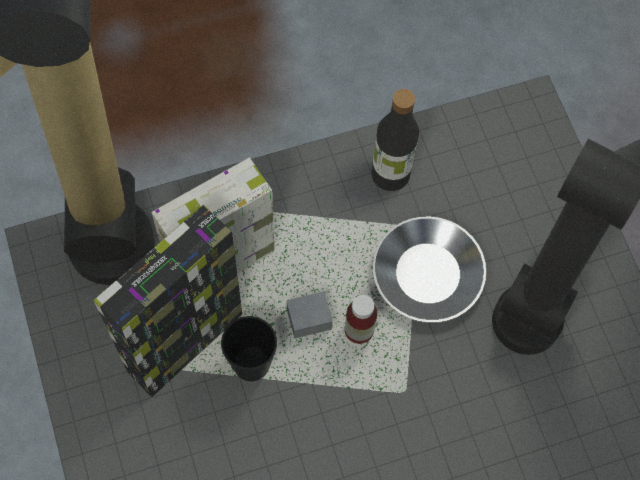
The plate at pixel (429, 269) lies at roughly 1.7 m from the camera.
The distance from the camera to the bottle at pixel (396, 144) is 1.6 m.
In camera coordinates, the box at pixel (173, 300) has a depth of 1.4 m.
